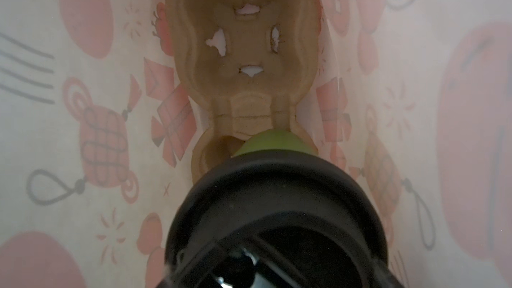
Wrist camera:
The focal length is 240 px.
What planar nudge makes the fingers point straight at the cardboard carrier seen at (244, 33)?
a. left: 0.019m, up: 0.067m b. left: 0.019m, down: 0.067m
a
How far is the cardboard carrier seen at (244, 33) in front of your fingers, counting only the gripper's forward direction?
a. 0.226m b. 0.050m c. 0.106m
c
